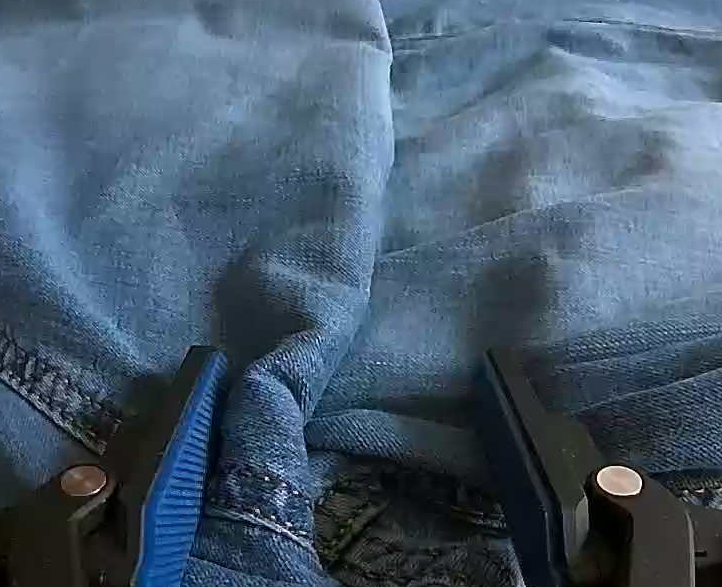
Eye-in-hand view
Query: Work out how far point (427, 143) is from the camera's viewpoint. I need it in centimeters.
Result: 19.4 centimeters.
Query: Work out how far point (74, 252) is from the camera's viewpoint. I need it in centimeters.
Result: 13.4 centimeters.
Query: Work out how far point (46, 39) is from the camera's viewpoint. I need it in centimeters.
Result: 17.3 centimeters.
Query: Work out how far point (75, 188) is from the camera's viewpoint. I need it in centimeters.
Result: 14.4 centimeters.
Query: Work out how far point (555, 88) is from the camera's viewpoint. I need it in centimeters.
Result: 20.5 centimeters.
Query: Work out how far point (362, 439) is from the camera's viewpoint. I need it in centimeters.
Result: 12.5 centimeters.
